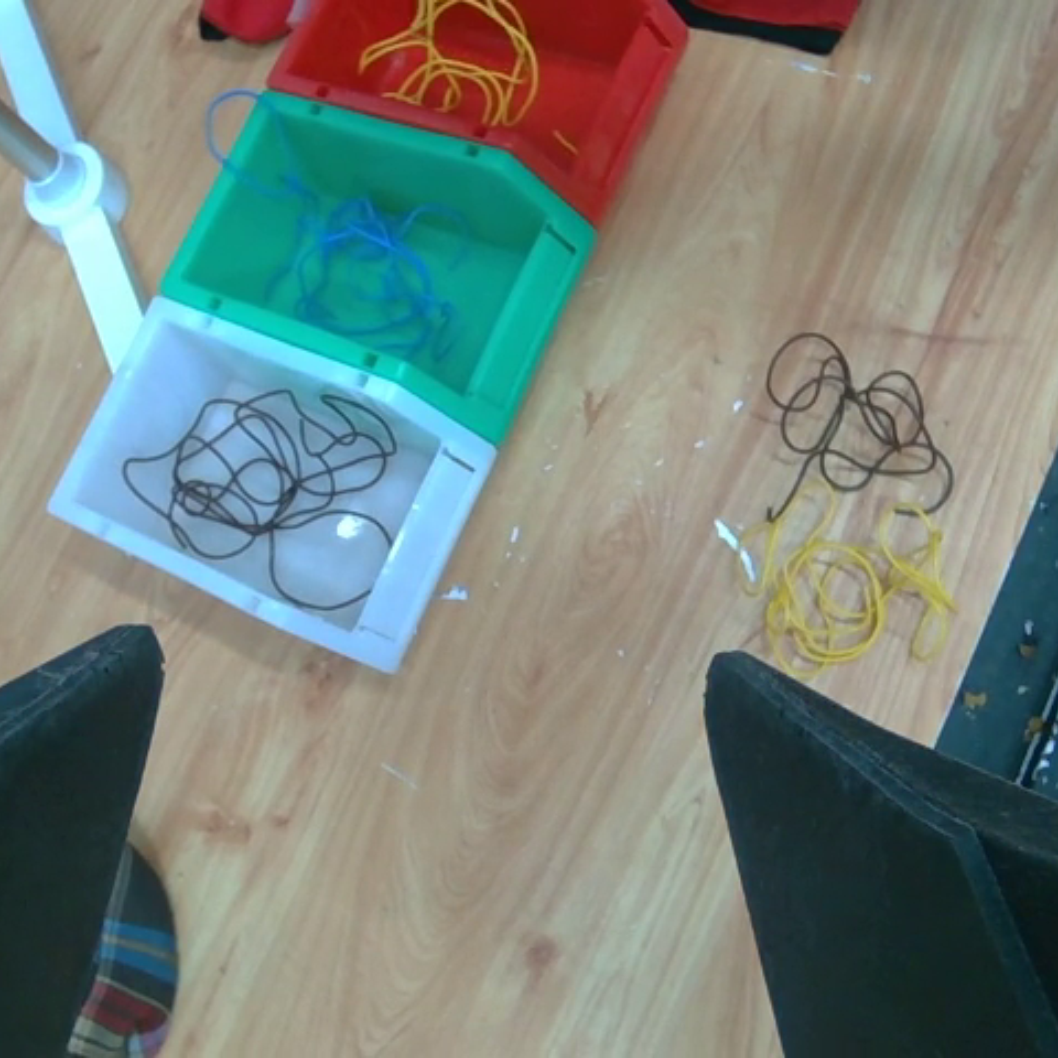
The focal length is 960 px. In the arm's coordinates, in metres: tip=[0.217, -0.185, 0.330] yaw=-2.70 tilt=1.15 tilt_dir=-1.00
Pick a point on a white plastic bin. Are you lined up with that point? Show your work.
White plastic bin: at (199, 362)
Going straight down, the gripper lands at: (623, 752)
Error right in the image ~ -0.207 m
Error up in the image ~ 0.195 m
Image right, in the arm's axes = (cos(yaw), sin(yaw)) = (cos(-2.70), sin(-2.70)) = (-0.904, -0.427)
Image up, in the arm's axes = (-sin(yaw), cos(yaw)) = (0.427, -0.904)
Move = error right * image right + error up * image up = -0.207 * (-0.904, -0.427) + 0.195 * (0.427, -0.904) = (0.270, -0.088) m
New position = tip + move = (0.217, -0.185) + (0.270, -0.088) = (0.487, -0.273) m
Length of the move = sqrt(0.270**2 + (-0.088)**2) = 0.284 m
Lined up (within 0.02 m)? 0.284 >= 0.02, so no
